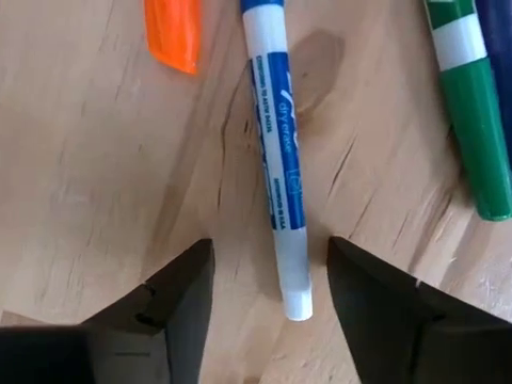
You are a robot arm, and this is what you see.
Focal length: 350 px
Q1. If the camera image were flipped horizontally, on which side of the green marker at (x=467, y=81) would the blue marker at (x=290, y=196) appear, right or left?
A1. right

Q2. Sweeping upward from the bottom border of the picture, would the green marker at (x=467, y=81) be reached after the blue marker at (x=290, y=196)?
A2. yes

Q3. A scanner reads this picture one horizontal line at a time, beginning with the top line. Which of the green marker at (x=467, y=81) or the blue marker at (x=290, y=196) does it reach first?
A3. the green marker

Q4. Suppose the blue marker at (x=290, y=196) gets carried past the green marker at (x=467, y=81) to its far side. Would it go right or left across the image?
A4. right

